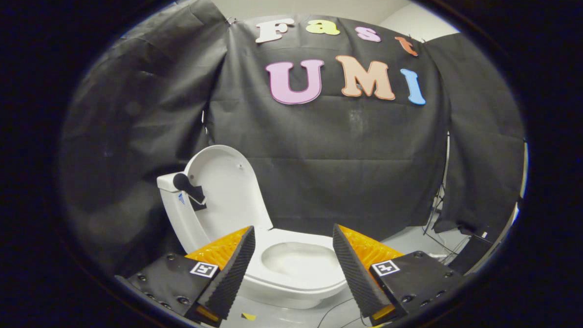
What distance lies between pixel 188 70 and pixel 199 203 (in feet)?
2.407

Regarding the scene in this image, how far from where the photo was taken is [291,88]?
74.8 centimetres

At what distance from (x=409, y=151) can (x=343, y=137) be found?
1.346ft

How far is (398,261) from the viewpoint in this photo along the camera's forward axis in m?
0.060

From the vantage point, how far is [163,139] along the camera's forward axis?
48.7 centimetres

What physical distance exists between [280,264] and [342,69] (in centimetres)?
106.6

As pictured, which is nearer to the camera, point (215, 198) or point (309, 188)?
point (215, 198)

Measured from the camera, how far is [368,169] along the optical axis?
76.7cm

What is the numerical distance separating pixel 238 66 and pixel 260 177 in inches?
30.49

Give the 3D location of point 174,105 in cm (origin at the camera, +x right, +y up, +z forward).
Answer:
(-52.9, 30.2, 52.8)

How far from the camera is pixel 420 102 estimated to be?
2.171 ft

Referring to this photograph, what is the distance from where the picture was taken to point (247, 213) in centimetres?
61.2

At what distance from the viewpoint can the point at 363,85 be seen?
0.685m

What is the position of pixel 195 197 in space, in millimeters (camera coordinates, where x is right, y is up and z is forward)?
(-250, -97, 356)

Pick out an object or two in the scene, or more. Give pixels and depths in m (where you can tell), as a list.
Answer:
- white toilet (293, 273)
- tank (174, 205): 0.350 m
- thin cable (330, 309)
- dark box (472, 254)

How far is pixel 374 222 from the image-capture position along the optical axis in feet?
2.699

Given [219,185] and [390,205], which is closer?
[219,185]

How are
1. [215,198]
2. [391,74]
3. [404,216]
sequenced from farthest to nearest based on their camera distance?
[404,216], [391,74], [215,198]
